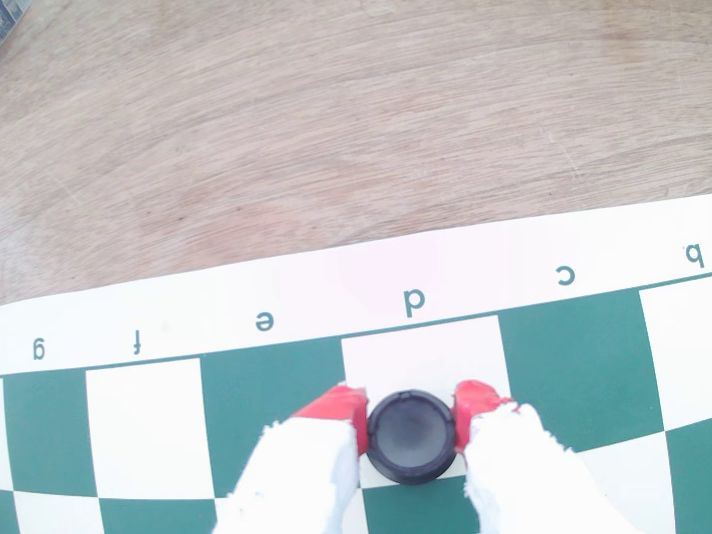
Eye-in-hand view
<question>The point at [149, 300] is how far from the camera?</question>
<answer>16 cm.</answer>
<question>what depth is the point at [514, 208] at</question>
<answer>15 cm, roughly.</answer>
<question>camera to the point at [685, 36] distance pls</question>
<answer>The depth is 16 cm.</answer>
